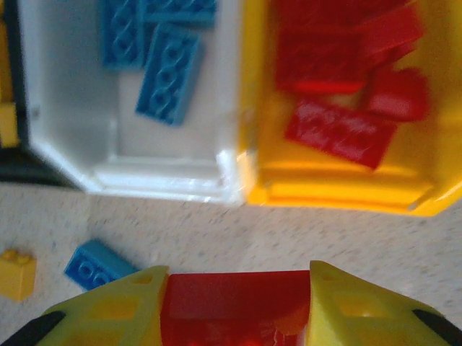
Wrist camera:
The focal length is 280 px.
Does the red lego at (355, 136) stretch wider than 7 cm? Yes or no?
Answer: no
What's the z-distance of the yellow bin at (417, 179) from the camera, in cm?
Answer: 16.6 cm
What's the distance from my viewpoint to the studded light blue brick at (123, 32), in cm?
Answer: 19.7 cm
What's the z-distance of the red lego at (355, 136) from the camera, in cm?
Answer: 18.0 cm
